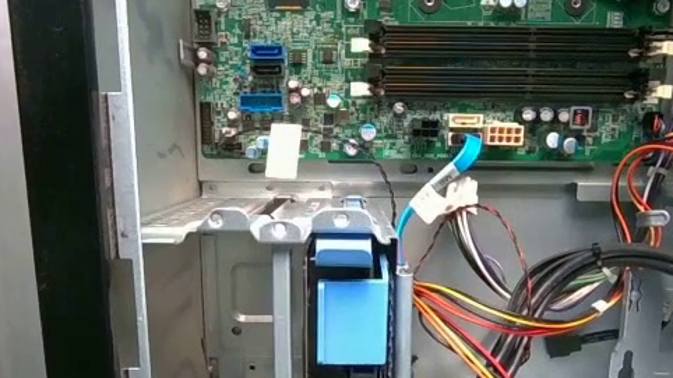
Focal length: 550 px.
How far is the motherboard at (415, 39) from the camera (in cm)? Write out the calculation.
Actual span: about 23.5 cm
Endpoints: (194, 39), (672, 39)
Apparent span = 672 - 194 = 478 px
Distance = focal length * actual span / apparent span = 550 * 23.5 / 478 = 27.0 cm
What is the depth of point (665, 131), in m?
0.286
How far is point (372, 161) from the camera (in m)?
0.296
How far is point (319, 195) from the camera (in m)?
0.302
